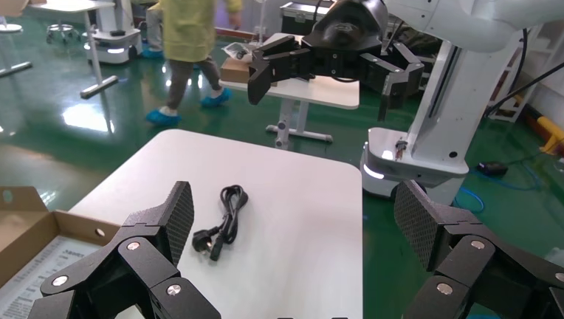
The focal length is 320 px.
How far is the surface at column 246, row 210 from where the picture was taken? ~0.68 m
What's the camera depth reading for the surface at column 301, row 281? ~0.54 m
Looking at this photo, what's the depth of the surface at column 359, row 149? ~2.34 m
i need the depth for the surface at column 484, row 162 ~2.44 m
